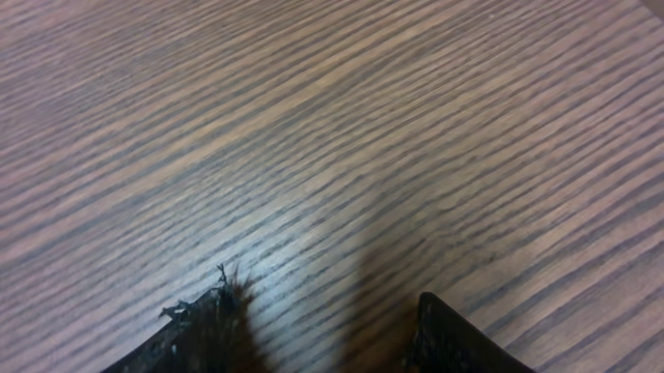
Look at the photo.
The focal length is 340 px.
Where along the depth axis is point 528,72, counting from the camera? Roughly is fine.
Maybe 12cm.
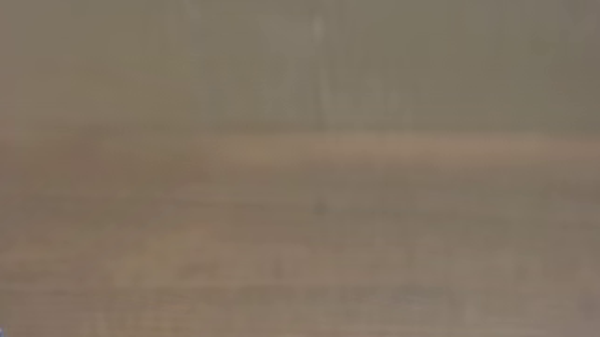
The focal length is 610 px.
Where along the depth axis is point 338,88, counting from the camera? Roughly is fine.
Maybe 64cm.
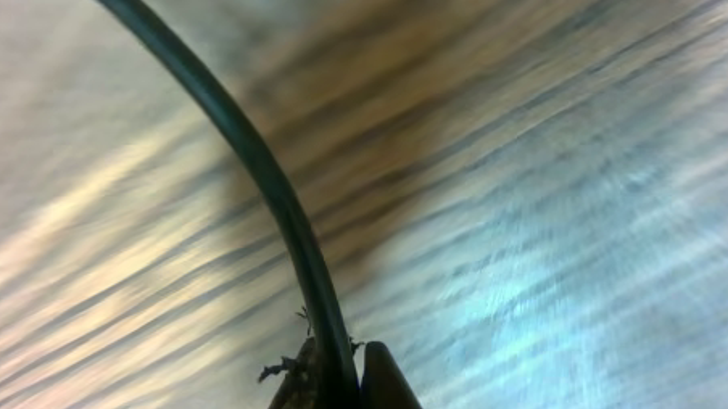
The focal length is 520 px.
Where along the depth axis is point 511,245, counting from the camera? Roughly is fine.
Maybe 10cm.
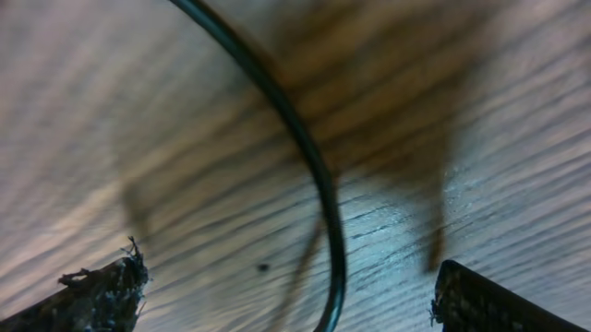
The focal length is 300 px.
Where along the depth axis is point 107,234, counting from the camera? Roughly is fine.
Maybe 11cm.
